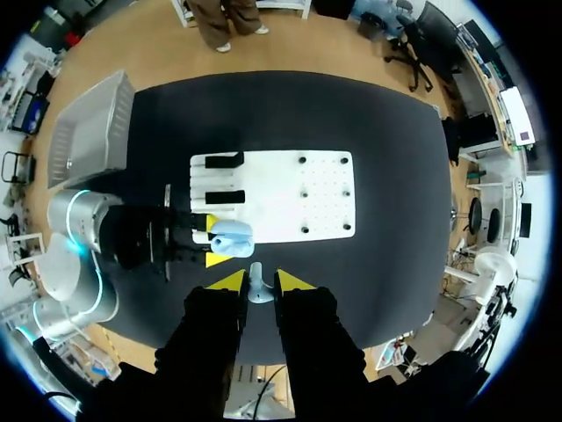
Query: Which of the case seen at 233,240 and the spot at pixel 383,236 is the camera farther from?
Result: spot at pixel 383,236
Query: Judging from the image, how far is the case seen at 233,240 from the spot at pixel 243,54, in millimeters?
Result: 1483
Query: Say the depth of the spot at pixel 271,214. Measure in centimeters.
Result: 31.7
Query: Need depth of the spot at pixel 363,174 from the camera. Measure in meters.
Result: 0.325
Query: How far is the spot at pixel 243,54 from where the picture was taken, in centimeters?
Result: 107.2
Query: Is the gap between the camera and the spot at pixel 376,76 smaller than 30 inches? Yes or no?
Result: no
